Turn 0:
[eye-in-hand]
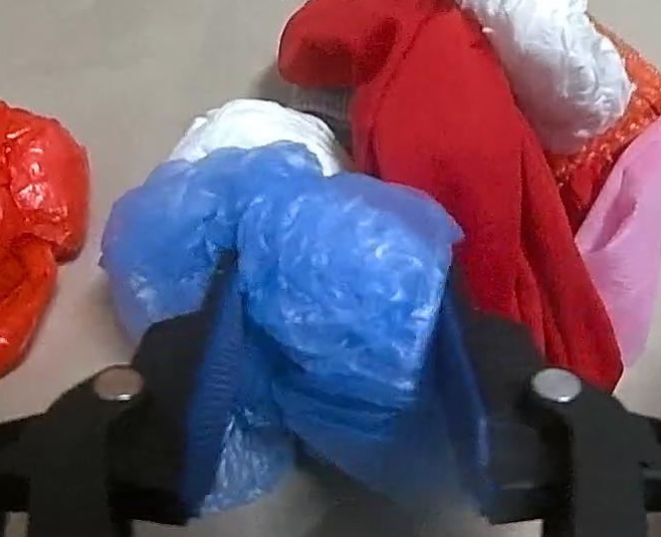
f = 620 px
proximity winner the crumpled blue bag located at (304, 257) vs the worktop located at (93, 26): crumpled blue bag
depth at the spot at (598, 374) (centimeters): 13.4
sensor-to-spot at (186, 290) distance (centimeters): 12.7
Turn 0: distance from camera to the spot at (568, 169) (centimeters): 16.7
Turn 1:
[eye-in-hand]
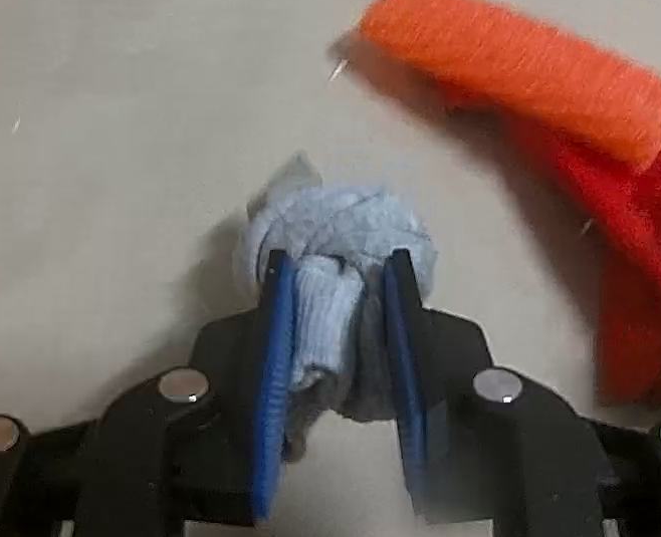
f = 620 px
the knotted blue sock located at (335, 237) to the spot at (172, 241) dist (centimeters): 8.3
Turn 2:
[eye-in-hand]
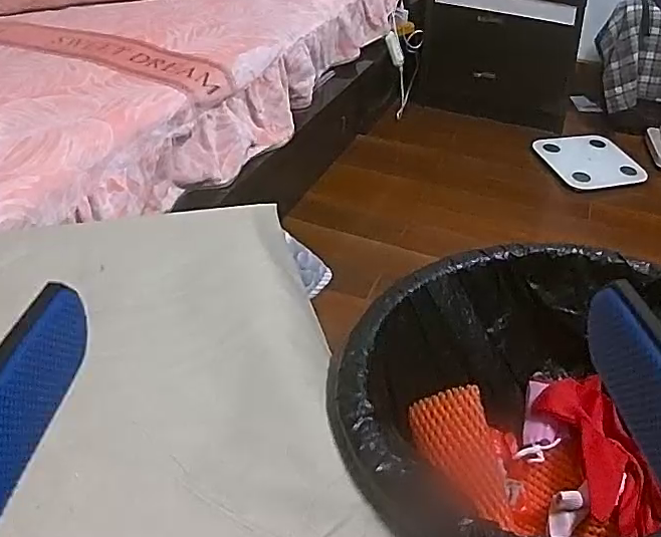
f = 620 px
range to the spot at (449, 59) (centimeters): 188.9
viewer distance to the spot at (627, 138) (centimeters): 186.3
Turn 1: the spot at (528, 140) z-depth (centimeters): 21.6
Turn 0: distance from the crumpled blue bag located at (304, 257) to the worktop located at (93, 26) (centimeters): 22.7
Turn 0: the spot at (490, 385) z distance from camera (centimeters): 8.5
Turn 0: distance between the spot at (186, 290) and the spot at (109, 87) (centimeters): 15.1
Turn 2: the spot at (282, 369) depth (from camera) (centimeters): 45.9
